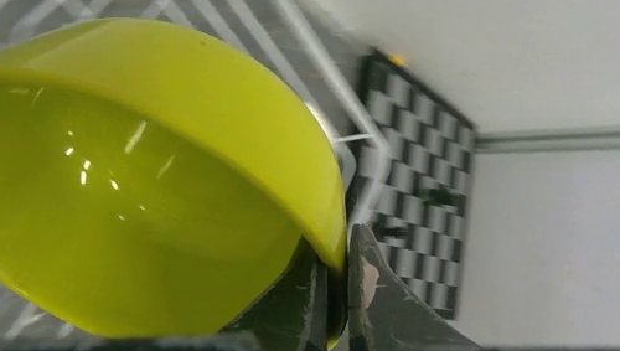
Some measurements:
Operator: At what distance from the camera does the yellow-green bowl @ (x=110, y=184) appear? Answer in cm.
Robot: That's 18.1 cm.
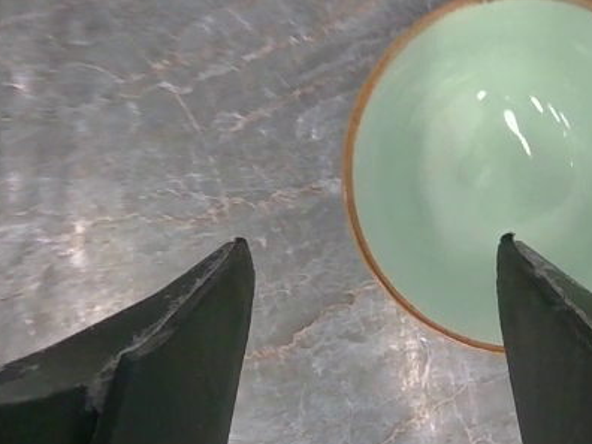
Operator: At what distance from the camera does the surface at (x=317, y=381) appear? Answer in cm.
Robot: That's 27.4 cm.
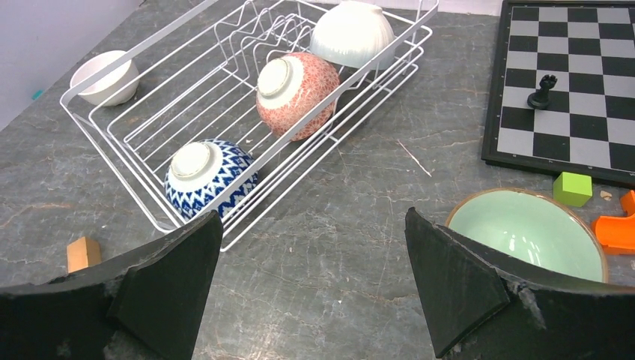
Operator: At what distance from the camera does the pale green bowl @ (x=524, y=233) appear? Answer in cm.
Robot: That's 29.3 cm.
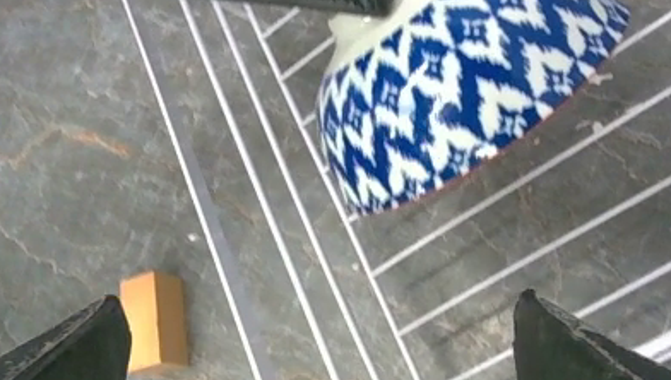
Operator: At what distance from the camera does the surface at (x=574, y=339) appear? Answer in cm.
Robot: That's 11.4 cm.
